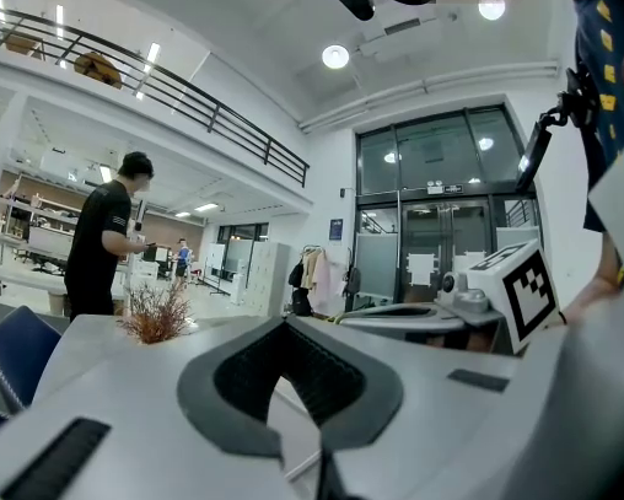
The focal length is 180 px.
Input: Estimate the camera's range to pixel 390,132.
[A] 364 centimeters [B] 172 centimeters
Output: [A]
Input: If I'm looking through this camera, how far away is pixel 388,242?
[A] 245 centimeters [B] 515 centimeters [C] 169 centimeters [D] 355 centimeters
Output: [D]
Input: Can you estimate how far pixel 179,202 is from pixel 405,91?
[A] 322 centimeters [B] 176 centimeters [C] 96 centimeters [D] 590 centimeters
Output: [D]
